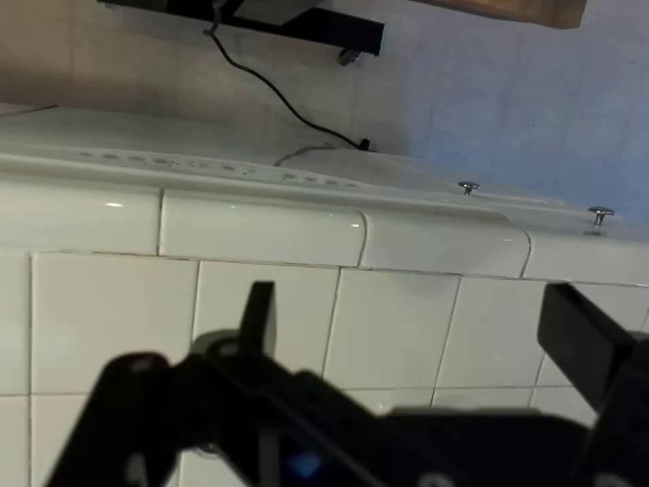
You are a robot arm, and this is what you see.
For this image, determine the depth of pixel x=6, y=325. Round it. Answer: 0.3 m
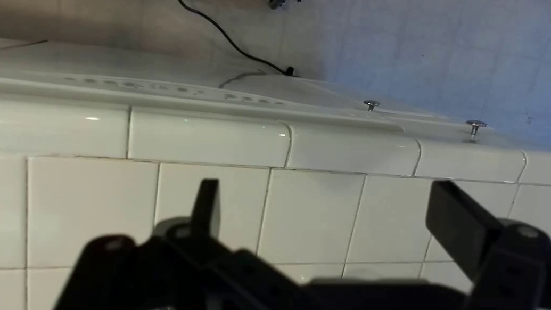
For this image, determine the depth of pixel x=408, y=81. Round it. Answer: 1.6 m
